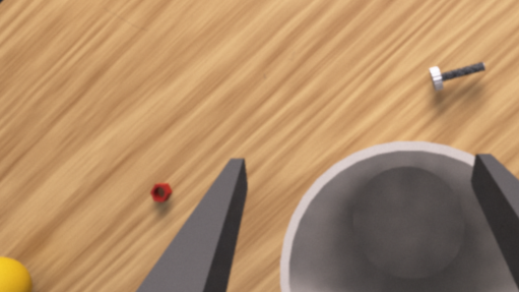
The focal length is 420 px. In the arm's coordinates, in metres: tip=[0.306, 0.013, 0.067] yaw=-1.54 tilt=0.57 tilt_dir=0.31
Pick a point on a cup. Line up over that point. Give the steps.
Cup: pixel (397, 248)
Spot straight below the gripper: (367, 160)
Gap right in the picture ≈ 0.008 m
Gap up in the picture ≈ -0.050 m
Picture right, in the arm's axes = (cos(yaw), sin(yaw)) = (cos(-1.54), sin(-1.54)) = (0.031, -1.000)
Picture up, in the arm's axes = (-sin(yaw), cos(yaw)) = (1.000, 0.031)
Move = gap right × picture right + gap up × picture up = 0.008 × (0.031, -1.000) + (-0.050) × (1.000, 0.031) = (-0.050, -0.010) m
Goal = tip + move = (0.306, 0.013) + (-0.050, -0.010) = (0.256, 0.003) m
Distance to move = √((-0.050)² + (-0.010)²) = 0.051 m
Lined up before the move (within 0.02 m)? 0.051 ≥ 0.02, so no
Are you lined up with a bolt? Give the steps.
Bolt: pixel (453, 74)
Spot straight below the gripper: (367, 160)
Gap right in the picture ≈ 0.039 m
Gap up in the picture ≈ 0.037 m
Picture right, in the arm's axes = (cos(yaw), sin(yaw)) = (cos(-1.54), sin(-1.54)) = (0.031, -1.000)
Picture up, in the arm's axes = (-sin(yaw), cos(yaw)) = (1.000, 0.031)
Move = gap right × picture right + gap up × picture up = 0.039 × (0.031, -1.000) + 0.037 × (1.000, 0.031) = (0.038, -0.038) m
Goal = tip + move = (0.306, 0.013) + (0.038, -0.038) = (0.344, -0.025) m
Distance to move = √(0.038² + (-0.038)²) = 0.054 m
Lined up (within 0.02 m)? 0.054 ≥ 0.02, so no
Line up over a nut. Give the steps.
Nut: pixel (156, 194)
Spot straight below the gripper: (367, 160)
Gap right in the picture ≈ -0.126 m
Gap up in the picture ≈ -0.025 m
Picture right, in the arm's axes = (cos(yaw), sin(yaw)) = (cos(-1.54), sin(-1.54)) = (0.031, -1.000)
Picture up, in the arm's axes = (-sin(yaw), cos(yaw)) = (1.000, 0.031)
Move = gap right × picture right + gap up × picture up = -0.126 × (0.031, -1.000) + (-0.025) × (1.000, 0.031) = (-0.029, 0.125) m
Goal = tip + move = (0.306, 0.013) + (-0.029, 0.125) = (0.277, 0.138) m
Distance to move = √((-0.029)² + 0.125²) = 0.128 m
Lined up before the move (within 0.02 m)? 0.128 ≥ 0.02, so no
